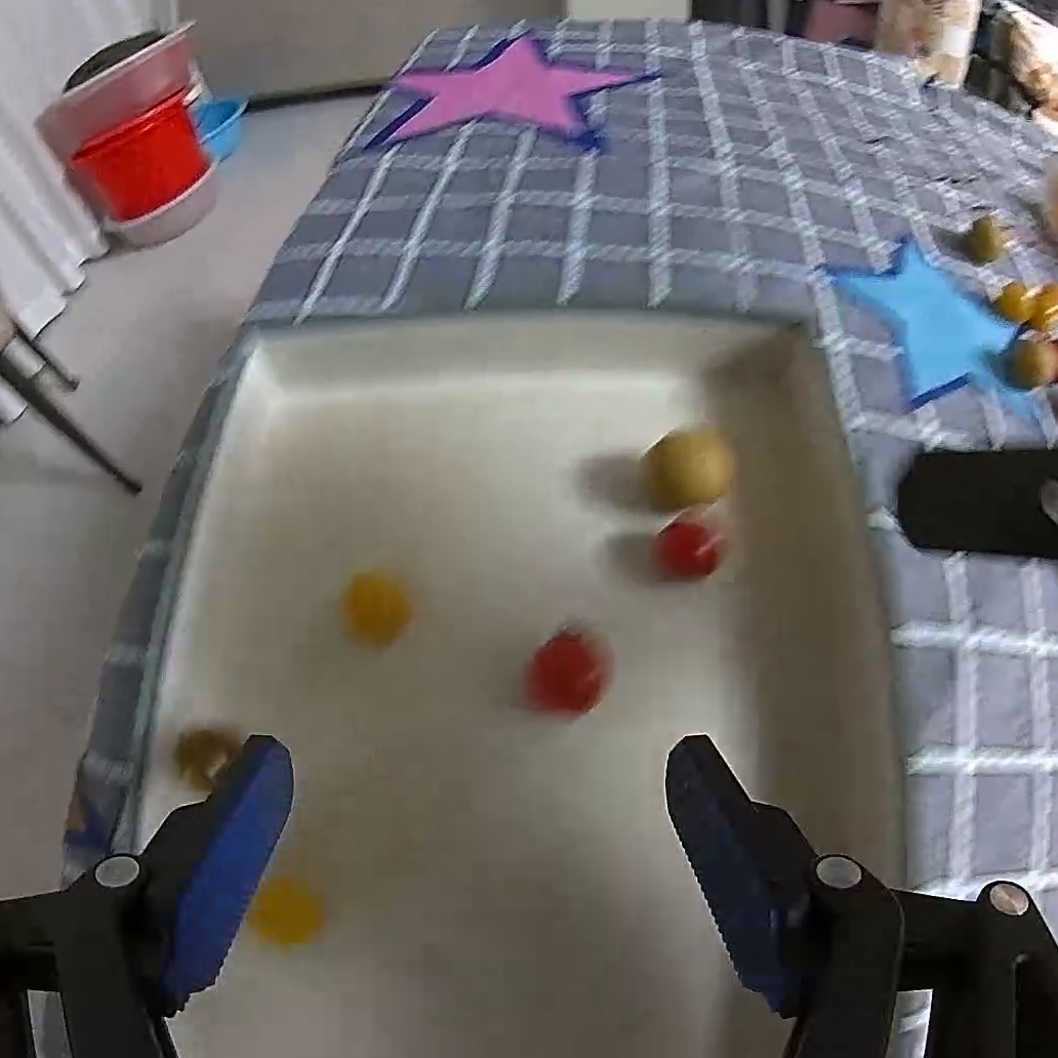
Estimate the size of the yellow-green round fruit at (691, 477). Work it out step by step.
Actual size ≈ 2.4 cm
Edge pixels: (681, 429), (697, 506)
Size in pixels = sqrt((697 - 681)^2 + (506 - 429)^2) = 79 px
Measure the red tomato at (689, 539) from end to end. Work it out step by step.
Actual size ≈ 1.9 cm
Edge pixels: (689, 515), (689, 578)
Size in pixels = 578 - 515 = 63 px
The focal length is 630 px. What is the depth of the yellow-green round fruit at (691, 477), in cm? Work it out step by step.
Distance from the camera = focal length * actual size / size in pixels = 630 * 2.4 / 79 = 19.1 cm
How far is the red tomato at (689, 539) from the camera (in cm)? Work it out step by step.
Distance from the camera = focal length * actual size / size in pixels = 630 * 1.9 / 63 = 19.0 cm
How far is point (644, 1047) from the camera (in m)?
0.135
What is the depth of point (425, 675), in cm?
18.9
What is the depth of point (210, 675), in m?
0.191
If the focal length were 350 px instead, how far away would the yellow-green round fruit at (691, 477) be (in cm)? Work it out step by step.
Distance from the camera = focal length * actual size / size in pixels = 350 * 2.4 / 79 = 10.6 cm
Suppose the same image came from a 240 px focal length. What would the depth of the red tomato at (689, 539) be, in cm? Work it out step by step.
Distance from the camera = focal length * actual size / size in pixels = 240 * 1.9 / 63 = 7.2 cm
